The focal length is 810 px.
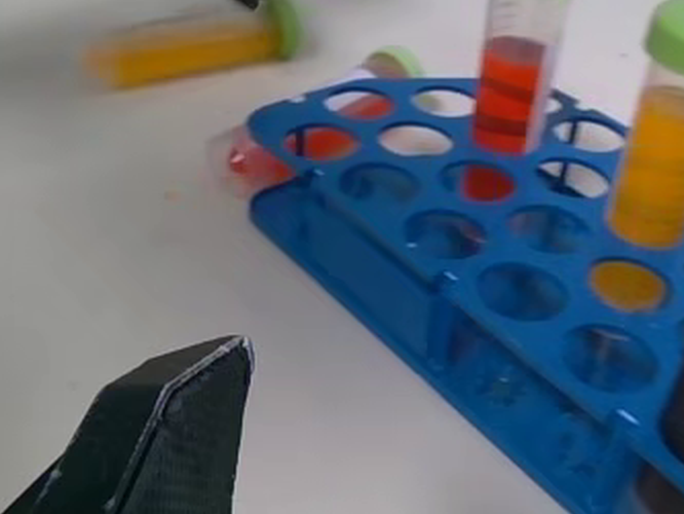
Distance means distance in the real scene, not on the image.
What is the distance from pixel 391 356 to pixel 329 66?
0.741 ft

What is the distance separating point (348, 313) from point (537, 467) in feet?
0.310

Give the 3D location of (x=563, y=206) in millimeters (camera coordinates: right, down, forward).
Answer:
(80, -18, 288)

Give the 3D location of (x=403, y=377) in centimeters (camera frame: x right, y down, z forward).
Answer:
(2.2, 4.1, 27.7)

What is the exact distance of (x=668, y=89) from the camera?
24.2cm

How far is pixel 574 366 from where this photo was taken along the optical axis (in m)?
0.232

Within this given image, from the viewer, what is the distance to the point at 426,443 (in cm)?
25.5

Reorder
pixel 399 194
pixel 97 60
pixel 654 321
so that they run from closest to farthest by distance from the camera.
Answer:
pixel 654 321 < pixel 399 194 < pixel 97 60

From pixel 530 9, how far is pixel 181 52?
208mm

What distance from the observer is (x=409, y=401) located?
0.269 metres

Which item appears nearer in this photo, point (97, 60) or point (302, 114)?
point (302, 114)

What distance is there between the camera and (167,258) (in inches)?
12.76

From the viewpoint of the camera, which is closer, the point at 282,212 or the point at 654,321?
the point at 654,321

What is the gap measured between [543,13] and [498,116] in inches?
1.70

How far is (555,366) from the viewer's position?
222 mm

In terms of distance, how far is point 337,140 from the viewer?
329mm

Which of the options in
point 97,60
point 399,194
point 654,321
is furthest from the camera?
point 97,60

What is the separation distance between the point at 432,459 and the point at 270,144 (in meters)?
0.134

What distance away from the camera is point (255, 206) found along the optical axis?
0.344 meters

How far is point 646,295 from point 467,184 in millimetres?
85

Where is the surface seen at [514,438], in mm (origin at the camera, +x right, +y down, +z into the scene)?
(55, 57, 250)

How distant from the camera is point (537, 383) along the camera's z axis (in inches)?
10.03
